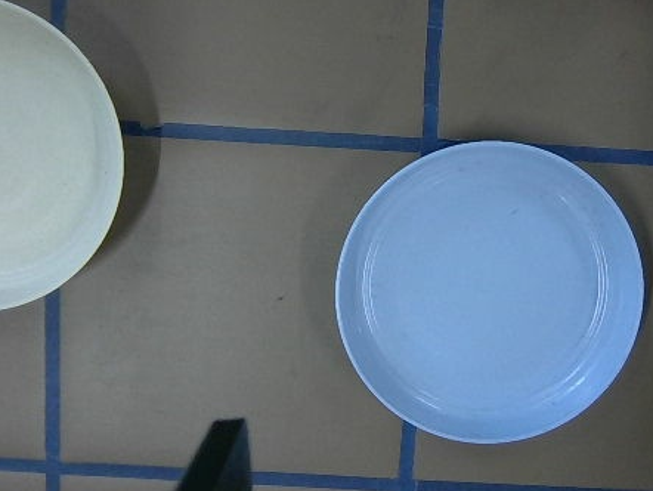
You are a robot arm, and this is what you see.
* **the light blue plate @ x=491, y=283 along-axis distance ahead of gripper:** 31cm
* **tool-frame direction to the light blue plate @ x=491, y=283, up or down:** Down
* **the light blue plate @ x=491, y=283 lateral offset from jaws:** Right: 5cm
